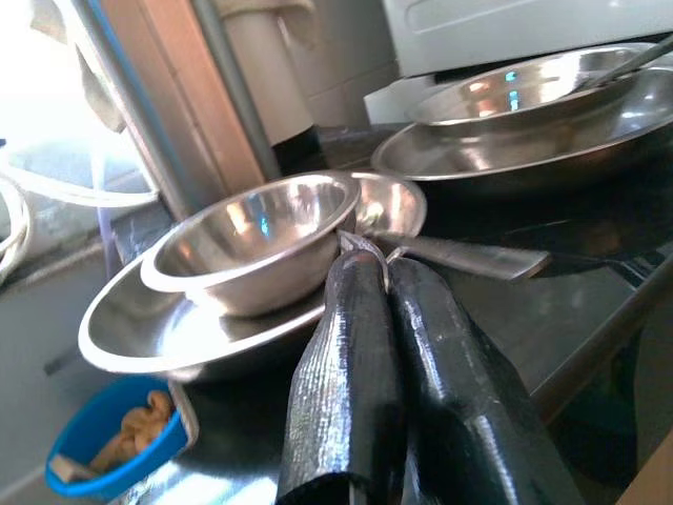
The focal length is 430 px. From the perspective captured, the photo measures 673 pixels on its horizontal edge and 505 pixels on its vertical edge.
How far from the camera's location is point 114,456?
1.657ft

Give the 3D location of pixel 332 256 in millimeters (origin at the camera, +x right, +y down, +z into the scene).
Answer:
(-3, 3, 190)

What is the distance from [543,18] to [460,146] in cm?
26.0

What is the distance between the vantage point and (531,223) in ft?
0.78

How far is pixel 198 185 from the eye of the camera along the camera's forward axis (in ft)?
1.22

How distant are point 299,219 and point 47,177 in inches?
15.79

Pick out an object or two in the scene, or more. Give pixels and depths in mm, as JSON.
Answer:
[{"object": "steel plate", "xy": [126, 330], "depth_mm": 218}, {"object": "spoon", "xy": [391, 214], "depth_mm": 224}, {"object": "steel bowl", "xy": [252, 237], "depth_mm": 248}]

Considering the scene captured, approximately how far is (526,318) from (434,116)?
0.17m

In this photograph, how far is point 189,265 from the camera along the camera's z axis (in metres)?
0.23

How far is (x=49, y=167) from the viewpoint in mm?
485

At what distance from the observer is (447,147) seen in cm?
25.8

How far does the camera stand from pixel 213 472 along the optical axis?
0.507ft

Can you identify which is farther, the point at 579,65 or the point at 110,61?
the point at 110,61

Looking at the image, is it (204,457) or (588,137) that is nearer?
(204,457)

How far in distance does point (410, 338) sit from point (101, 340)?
0.18m

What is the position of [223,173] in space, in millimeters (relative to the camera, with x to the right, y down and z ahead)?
(-102, -67, 375)

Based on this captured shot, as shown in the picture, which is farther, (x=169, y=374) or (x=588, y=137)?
(x=588, y=137)

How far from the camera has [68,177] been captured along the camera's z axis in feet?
1.62
